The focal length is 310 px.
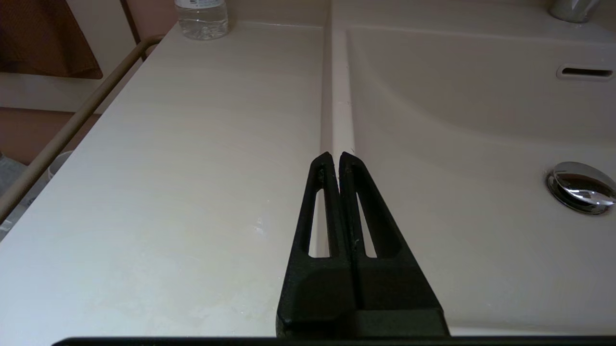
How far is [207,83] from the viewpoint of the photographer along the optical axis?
397 mm

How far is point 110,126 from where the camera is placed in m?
0.337

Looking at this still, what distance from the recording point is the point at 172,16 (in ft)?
1.820

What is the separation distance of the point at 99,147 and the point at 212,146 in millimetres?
116

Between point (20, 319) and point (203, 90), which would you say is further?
point (203, 90)

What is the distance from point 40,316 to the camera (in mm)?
204

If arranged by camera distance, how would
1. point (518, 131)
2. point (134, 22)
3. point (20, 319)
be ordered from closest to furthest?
1. point (20, 319)
2. point (518, 131)
3. point (134, 22)

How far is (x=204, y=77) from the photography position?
407 millimetres

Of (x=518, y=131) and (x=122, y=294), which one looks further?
(x=518, y=131)

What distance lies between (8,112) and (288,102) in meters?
0.841

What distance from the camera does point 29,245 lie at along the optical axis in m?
0.239

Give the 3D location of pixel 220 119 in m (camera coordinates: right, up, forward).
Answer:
(-0.099, 0.066, 0.350)

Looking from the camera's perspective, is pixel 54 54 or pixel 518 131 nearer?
pixel 518 131

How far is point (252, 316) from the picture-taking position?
21.0cm

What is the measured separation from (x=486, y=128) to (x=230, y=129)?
0.300 meters

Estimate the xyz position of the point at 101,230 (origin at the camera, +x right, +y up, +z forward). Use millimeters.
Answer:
(-168, -42, 250)

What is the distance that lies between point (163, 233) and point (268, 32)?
1.221 ft

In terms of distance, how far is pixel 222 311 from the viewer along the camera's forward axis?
21.1 cm

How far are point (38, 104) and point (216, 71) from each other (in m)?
0.614

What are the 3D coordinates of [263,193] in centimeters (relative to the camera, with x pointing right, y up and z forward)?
(-4.1, -1.4, 28.1)

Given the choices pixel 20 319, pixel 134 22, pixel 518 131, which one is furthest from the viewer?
pixel 134 22

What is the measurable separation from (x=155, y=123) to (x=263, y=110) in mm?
120

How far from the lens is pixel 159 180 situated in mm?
287
